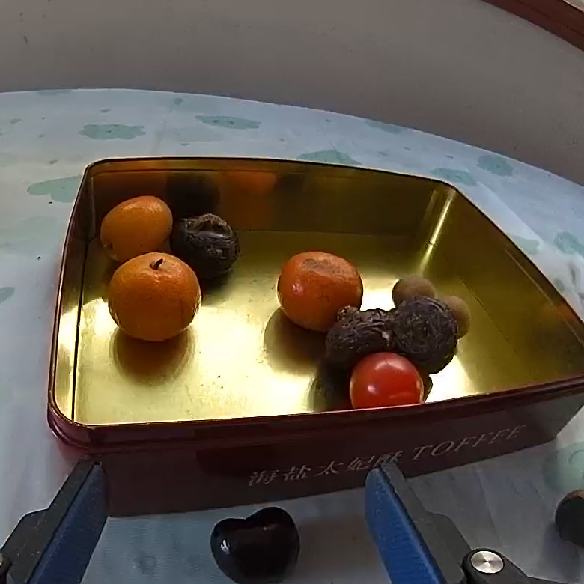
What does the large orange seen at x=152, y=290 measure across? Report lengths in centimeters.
It's about 4.0 centimeters across.
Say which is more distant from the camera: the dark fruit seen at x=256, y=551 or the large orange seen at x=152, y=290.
The more distant is the large orange.
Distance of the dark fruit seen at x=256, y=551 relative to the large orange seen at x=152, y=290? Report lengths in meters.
My estimate is 0.111 meters.
